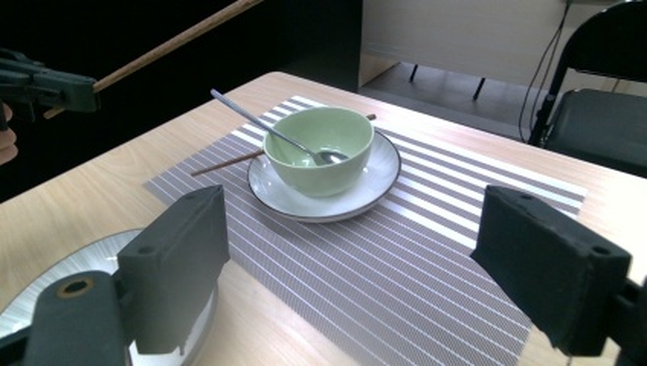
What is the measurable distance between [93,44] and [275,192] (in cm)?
105.9

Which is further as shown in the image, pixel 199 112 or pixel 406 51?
pixel 406 51

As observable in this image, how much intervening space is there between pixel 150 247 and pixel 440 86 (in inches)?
83.34

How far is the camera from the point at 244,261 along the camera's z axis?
335 millimetres

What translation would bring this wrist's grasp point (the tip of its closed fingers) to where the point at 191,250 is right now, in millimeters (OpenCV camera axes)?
(-39, 9, -38)

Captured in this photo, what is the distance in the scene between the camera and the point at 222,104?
0.610 metres

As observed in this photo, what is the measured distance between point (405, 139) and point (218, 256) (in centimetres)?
40.9

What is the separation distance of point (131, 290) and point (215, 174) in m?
0.403

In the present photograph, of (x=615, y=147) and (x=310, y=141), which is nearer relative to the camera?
(x=310, y=141)

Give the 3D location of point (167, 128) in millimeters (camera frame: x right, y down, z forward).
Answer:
(-265, -90, 561)

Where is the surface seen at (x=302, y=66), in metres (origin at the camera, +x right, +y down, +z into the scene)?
(-0.090, -0.515, 1.479)

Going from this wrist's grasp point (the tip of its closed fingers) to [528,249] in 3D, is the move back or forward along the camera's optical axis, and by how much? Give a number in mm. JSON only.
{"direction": "back", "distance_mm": 32}

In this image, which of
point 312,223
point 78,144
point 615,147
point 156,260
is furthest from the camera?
point 78,144

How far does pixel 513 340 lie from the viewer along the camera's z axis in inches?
9.93

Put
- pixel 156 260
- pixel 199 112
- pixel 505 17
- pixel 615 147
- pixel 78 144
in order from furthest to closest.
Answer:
1. pixel 505 17
2. pixel 78 144
3. pixel 615 147
4. pixel 199 112
5. pixel 156 260

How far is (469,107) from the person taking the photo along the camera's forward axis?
1.762 metres

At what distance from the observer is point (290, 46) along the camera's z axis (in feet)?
4.628

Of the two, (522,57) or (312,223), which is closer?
(312,223)

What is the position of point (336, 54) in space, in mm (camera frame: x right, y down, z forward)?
(59, -558, 1447)

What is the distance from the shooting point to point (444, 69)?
1582mm

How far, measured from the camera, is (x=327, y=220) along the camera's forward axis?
1.093 feet

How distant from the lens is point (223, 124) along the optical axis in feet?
1.813

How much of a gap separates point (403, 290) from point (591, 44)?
0.656 m

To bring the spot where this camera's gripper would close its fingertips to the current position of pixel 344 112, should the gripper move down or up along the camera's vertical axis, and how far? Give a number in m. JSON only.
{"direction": "up", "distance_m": 0.090}

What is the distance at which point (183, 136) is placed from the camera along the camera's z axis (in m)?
0.538

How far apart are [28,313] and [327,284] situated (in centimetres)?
25.7

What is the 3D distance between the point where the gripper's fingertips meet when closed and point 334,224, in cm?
25.0
